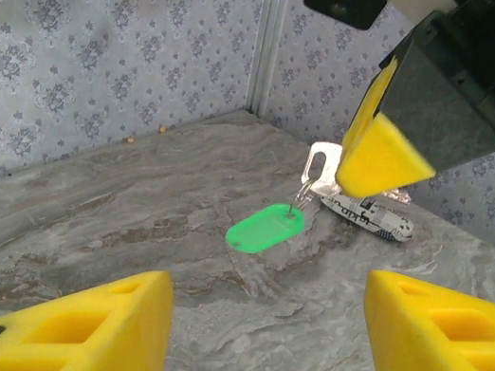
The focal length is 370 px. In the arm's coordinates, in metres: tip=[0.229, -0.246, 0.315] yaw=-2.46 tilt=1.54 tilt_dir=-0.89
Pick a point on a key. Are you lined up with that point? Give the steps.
Key: at (320, 161)
Where the gripper would land if it went straight down: below the picture
Offset right in the picture ≈ 0.025 m
Offset up in the picture ≈ 0.085 m
Picture right, in the arm's axes = (cos(yaw), sin(yaw)) = (cos(-2.46), sin(-2.46)) = (-0.777, -0.630)
Picture up, in the arm's axes = (-sin(yaw), cos(yaw)) = (0.630, -0.777)
Move = offset right × picture right + offset up × picture up = 0.025 × (-0.777, -0.630) + 0.085 × (0.630, -0.777) = (0.034, -0.082) m
Target = tip + move = (0.229, -0.246) + (0.034, -0.082) = (0.263, -0.328) m
Distance to move = √(0.034² + (-0.082)²) = 0.089 m
Lined up (within 0.02 m)? 0.089 ≥ 0.02, so no
